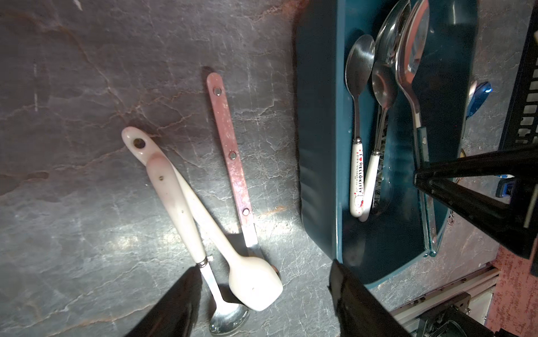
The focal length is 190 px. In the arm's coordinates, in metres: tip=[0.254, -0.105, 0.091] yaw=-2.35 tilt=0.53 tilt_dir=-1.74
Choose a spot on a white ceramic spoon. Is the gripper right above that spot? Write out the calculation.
White ceramic spoon: pixel (255, 282)
Going straight down, the gripper lands at: (228, 213)
Error right in the image ≈ 0.014 m
Error up in the image ≈ -0.050 m
Image right, in the arm's axes = (cos(yaw), sin(yaw)) = (cos(-2.35), sin(-2.35)) = (-0.703, -0.711)
Image up, in the arm's axes = (-sin(yaw), cos(yaw)) = (0.711, -0.703)
Move = error right * image right + error up * image up = 0.014 * (-0.703, -0.711) + (-0.050) * (0.711, -0.703) = (-0.045, 0.025) m
New position = tip + move = (0.254, -0.105) + (-0.045, 0.025) = (0.209, -0.080) m
Distance to move = sqrt((-0.045)^2 + 0.025^2) = 0.051 m
Lined up (within 0.02 m)? 0.051 >= 0.02, so no
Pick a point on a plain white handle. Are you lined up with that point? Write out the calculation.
Plain white handle: pixel (370, 177)
Going straight down, the gripper lands at: (228, 213)
Error right in the image ≈ 0.163 m
Error up in the image ≈ 0.017 m
Image right, in the arm's axes = (cos(yaw), sin(yaw)) = (cos(-2.35), sin(-2.35)) = (-0.703, -0.711)
Image up, in the arm's axes = (-sin(yaw), cos(yaw)) = (0.711, -0.703)
Move = error right * image right + error up * image up = 0.163 * (-0.703, -0.711) + 0.017 * (0.711, -0.703) = (-0.103, -0.128) m
New position = tip + move = (0.254, -0.105) + (-0.103, -0.128) = (0.151, -0.233) m
Distance to move = sqrt((-0.103)^2 + (-0.128)^2) = 0.164 m
Lined up (within 0.02 m)? 0.164 >= 0.02, so no
